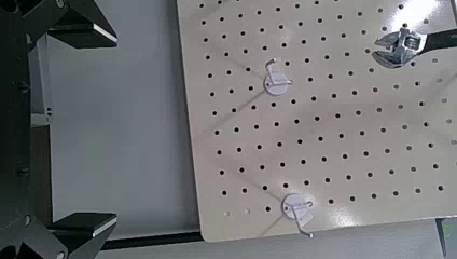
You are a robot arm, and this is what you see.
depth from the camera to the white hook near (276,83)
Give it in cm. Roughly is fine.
34 cm.
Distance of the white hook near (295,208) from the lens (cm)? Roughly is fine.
32 cm.
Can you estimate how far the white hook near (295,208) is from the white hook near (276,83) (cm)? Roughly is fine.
18 cm.
